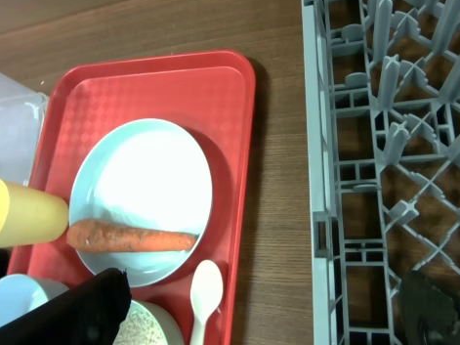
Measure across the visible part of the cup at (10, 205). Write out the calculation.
True span ≈ 6.8 cm
Edges: (8, 182), (14, 245)
Apparent span = √((14 − 8)² + (245 − 182)²) = 63 px
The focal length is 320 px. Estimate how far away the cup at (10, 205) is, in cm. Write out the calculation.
Depth = focal length × true span ÷ apparent span = 320 × 6.8 ÷ 63 = 34.5 cm
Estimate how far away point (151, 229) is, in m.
0.349
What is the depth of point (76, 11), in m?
0.485
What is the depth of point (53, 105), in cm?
43.1
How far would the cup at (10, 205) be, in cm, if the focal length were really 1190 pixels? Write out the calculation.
Depth = focal length × true span ÷ apparent span = 1190 × 6.8 ÷ 63 = 128.4 cm
